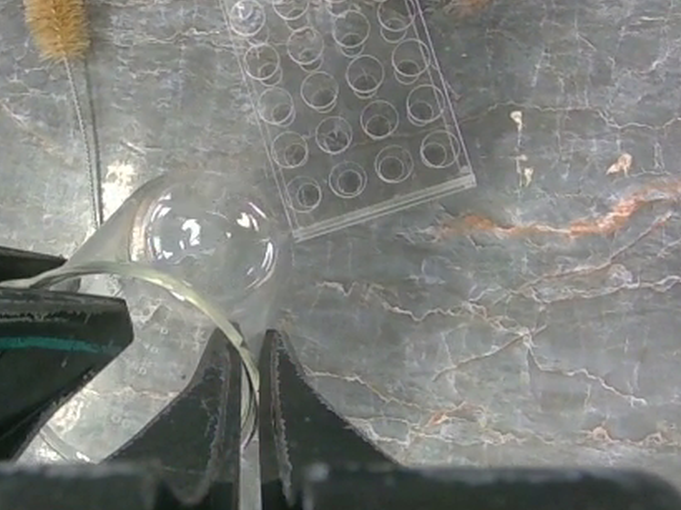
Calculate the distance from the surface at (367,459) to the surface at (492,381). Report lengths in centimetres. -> 23.1 cm
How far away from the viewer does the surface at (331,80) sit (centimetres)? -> 26.3 cm
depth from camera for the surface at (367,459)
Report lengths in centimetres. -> 7.9 cm
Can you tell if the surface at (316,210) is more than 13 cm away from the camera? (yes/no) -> Yes
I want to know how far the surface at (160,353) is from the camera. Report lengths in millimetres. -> 302 mm
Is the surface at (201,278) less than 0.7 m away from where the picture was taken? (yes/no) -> Yes
